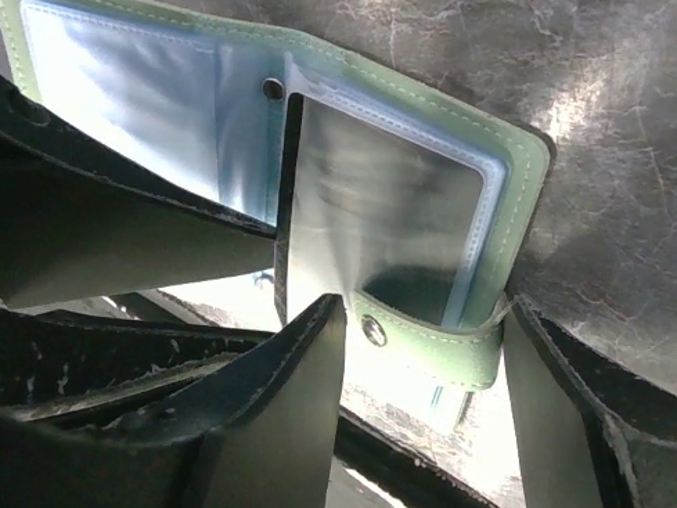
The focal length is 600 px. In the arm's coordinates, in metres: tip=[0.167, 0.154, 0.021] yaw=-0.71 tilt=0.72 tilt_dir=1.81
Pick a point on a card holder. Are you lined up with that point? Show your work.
Card holder: pixel (404, 241)
Where the gripper would land if lowered straight down: (440, 292)
Offset right in the picture ≈ -0.011 m
Offset up in the picture ≈ 0.011 m
Picture right, in the arm's axes = (cos(yaw), sin(yaw)) = (cos(-0.71), sin(-0.71)) = (0.758, -0.652)
Picture up, in the arm's axes = (-sin(yaw), cos(yaw)) = (0.652, 0.758)
Move = offset right × picture right + offset up × picture up = -0.011 × (0.758, -0.652) + 0.011 × (0.652, 0.758) = (-0.001, 0.016) m
Target = tip + move = (0.167, 0.154) + (-0.001, 0.016) = (0.166, 0.170) m
Distance to move = √((-0.001)² + 0.016²) = 0.016 m
Lined up (within 0.02 m)? 0.016 < 0.02, so yes
